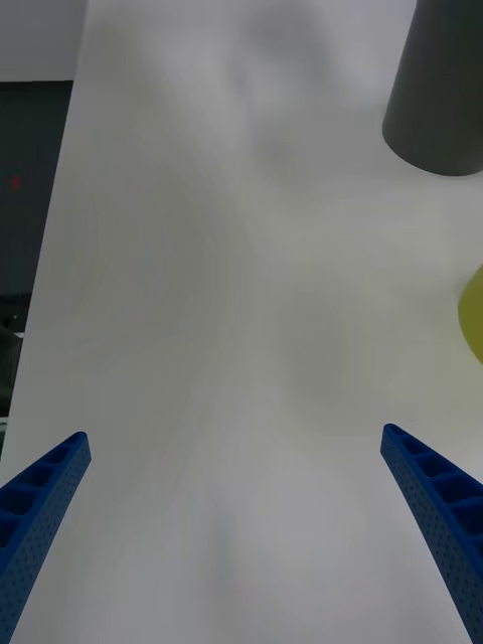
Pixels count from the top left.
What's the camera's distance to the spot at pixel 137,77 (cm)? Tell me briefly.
Approximately 59.3 cm.
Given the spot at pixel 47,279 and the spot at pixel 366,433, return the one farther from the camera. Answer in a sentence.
It's the spot at pixel 47,279.
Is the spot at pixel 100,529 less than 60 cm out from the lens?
yep
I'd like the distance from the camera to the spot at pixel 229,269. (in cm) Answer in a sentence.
It's 42.8 cm away.
